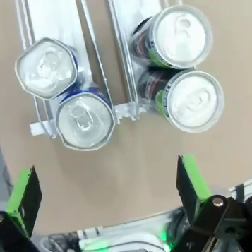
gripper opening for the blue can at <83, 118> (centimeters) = 4.8
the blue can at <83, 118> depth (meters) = 0.213
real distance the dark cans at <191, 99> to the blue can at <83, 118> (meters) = 0.095
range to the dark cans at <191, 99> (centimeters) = 21.2
